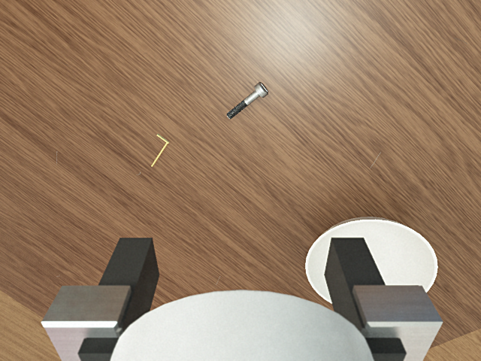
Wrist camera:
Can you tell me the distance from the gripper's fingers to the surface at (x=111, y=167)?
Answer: 13.0 inches.
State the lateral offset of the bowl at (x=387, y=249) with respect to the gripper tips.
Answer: 7.0 inches to the right.
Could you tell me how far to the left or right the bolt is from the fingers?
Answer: 0.3 inches to the right.
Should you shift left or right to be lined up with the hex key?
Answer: Left.
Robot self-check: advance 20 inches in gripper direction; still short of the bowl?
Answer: No.
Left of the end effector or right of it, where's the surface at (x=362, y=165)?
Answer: Right.
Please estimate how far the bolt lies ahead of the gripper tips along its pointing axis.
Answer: 8.8 inches.
